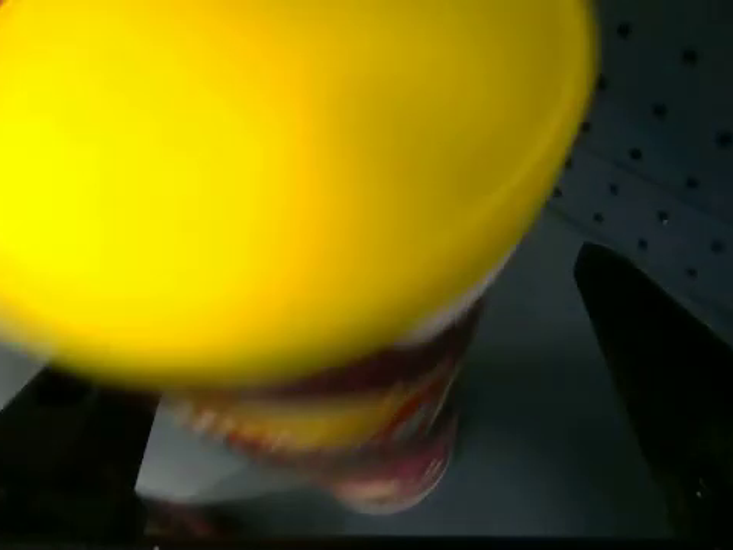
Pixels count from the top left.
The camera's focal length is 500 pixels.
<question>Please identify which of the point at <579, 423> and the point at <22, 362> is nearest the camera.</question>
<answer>point at <579, 423></answer>
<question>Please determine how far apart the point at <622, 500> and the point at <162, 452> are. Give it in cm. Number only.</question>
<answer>19.7</answer>
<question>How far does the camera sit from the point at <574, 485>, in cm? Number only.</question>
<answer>20.8</answer>
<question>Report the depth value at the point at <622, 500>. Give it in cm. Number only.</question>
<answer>20.3</answer>
